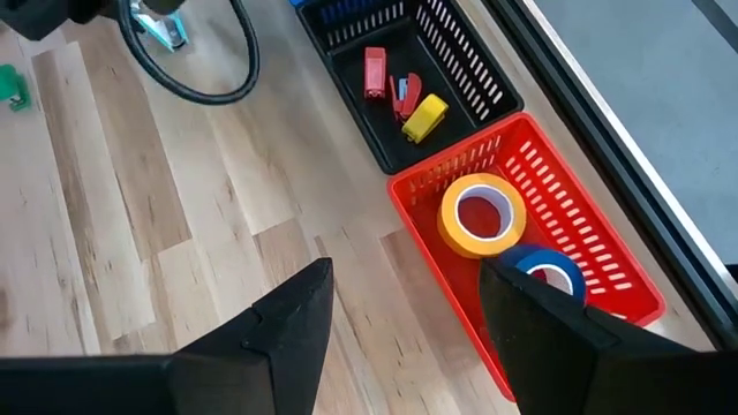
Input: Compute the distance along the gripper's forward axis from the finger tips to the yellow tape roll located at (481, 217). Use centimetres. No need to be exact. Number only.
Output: 18
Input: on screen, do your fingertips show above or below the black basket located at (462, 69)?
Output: below
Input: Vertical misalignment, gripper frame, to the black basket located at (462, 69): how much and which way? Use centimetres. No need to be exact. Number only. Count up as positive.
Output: 5
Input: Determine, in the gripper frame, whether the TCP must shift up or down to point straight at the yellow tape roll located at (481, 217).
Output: down
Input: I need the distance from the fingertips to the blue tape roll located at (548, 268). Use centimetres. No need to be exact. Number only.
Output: 17
